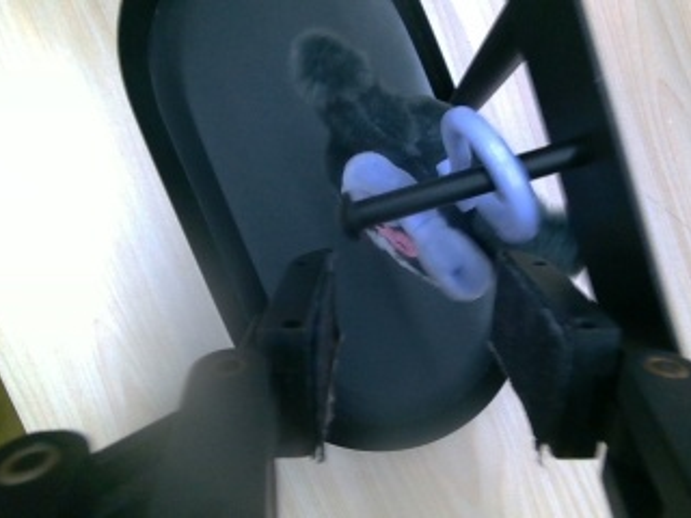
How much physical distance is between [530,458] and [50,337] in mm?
296

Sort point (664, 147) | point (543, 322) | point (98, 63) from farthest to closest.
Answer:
1. point (98, 63)
2. point (664, 147)
3. point (543, 322)

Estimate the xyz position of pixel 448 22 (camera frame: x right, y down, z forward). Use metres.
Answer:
(0.056, -0.129, 0.252)

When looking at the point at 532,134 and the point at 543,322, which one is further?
the point at 532,134

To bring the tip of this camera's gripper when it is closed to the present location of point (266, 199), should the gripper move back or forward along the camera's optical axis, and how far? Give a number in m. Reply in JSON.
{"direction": "forward", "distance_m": 0.157}

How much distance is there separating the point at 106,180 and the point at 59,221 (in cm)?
3.8

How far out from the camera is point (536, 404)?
0.077 m

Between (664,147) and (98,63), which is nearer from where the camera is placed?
(664,147)

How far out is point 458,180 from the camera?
0.287 ft

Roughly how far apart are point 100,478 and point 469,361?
23.3cm

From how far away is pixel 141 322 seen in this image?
0.934 ft

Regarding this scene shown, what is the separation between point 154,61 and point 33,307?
0.161 meters

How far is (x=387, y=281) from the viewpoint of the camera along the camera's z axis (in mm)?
266

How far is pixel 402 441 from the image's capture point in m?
0.267

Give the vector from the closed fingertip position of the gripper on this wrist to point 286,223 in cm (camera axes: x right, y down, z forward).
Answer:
(-4.9, -2.7, 15.7)

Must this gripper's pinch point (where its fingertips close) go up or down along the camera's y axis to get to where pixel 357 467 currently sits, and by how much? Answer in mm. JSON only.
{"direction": "down", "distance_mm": 120}

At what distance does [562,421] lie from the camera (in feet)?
0.231

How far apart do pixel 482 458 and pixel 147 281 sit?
22.5cm

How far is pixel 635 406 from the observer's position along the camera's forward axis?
58 mm

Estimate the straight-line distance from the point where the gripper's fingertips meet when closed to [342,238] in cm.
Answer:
15.6

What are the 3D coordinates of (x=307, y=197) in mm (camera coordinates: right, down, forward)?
(-21, -35, 266)

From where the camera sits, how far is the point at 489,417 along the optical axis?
274 mm

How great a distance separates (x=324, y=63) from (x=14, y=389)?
268 mm

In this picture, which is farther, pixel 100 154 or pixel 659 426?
pixel 100 154

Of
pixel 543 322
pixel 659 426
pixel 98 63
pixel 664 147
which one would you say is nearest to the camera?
pixel 659 426

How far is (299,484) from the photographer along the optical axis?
0.948 feet

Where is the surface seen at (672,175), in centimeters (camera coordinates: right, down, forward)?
(18.4, -4.7, 25.1)
